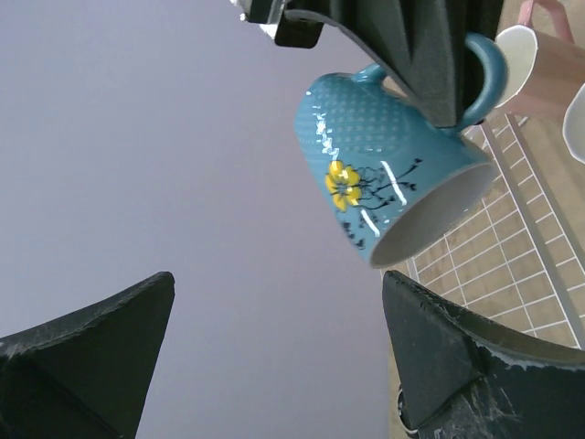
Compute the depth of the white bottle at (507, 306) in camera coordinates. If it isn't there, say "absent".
absent
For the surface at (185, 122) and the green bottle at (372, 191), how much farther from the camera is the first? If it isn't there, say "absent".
absent
